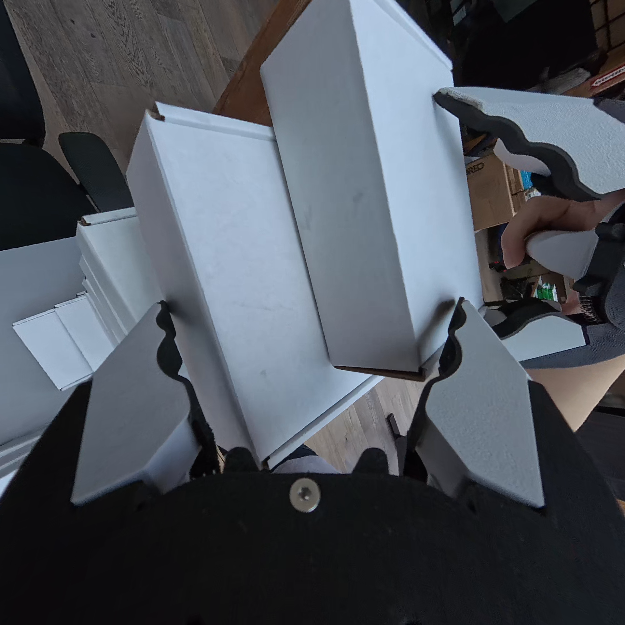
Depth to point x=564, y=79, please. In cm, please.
403.9 centimeters
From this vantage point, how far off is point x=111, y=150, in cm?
127.6 centimeters
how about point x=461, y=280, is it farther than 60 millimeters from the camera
yes
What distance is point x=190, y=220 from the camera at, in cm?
10.5 centimeters
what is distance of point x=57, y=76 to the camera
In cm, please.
116.4 centimeters
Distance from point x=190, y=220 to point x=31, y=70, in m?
1.813 meters
